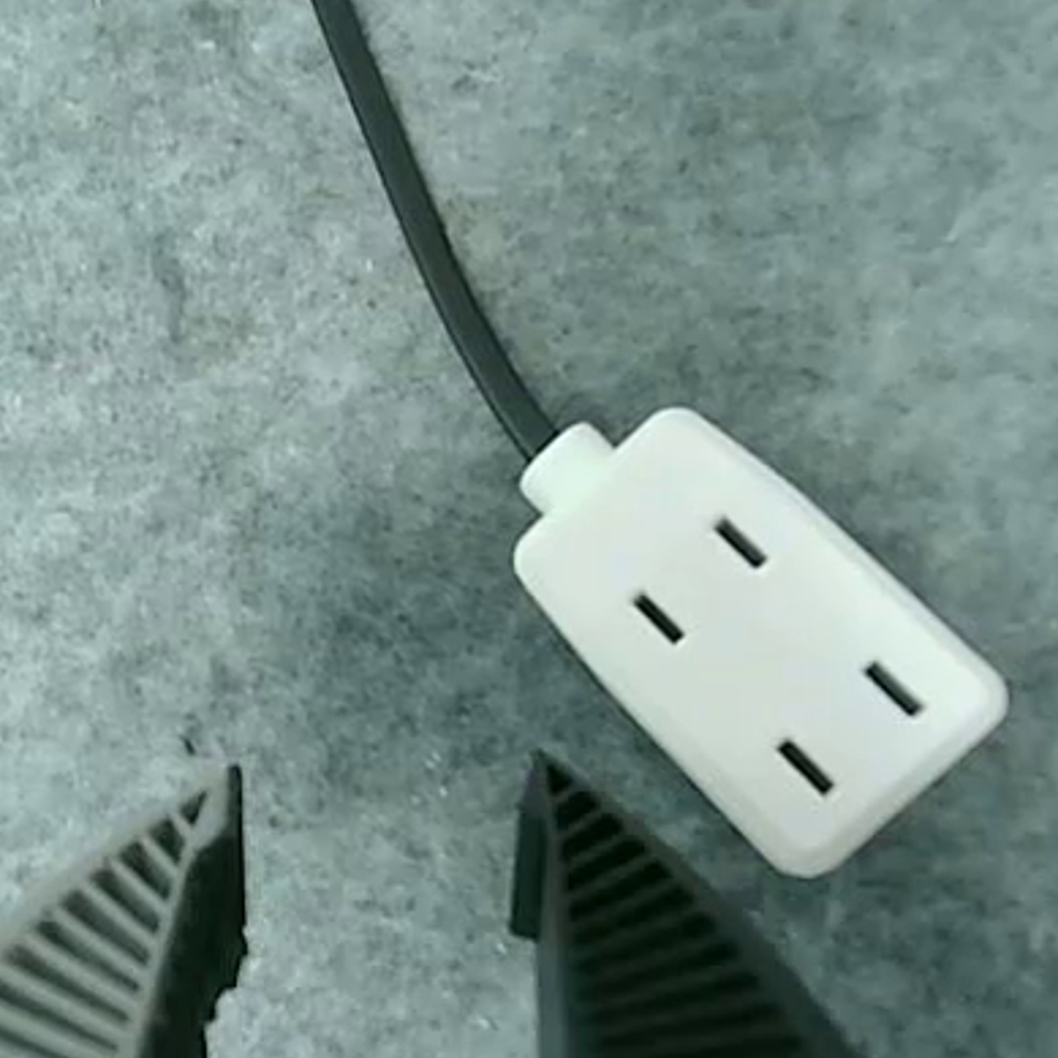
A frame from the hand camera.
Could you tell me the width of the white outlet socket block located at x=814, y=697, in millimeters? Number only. 29
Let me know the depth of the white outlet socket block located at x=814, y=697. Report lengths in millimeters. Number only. 128
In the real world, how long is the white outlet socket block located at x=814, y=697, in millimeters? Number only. 54
